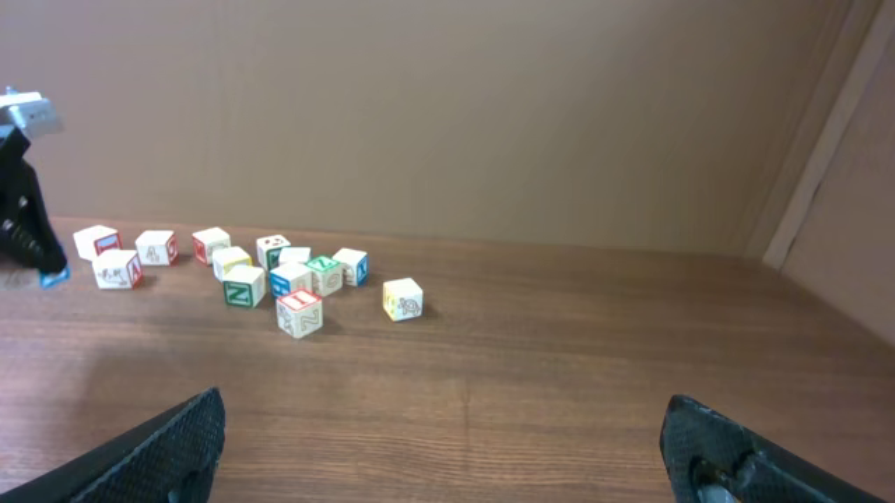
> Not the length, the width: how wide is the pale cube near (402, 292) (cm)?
Approximately 3.9 cm.
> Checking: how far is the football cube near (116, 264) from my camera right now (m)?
That's 0.443 m.
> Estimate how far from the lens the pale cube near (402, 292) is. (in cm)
Approximately 43.9 cm.
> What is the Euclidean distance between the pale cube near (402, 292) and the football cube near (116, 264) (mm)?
It's about 284 mm.
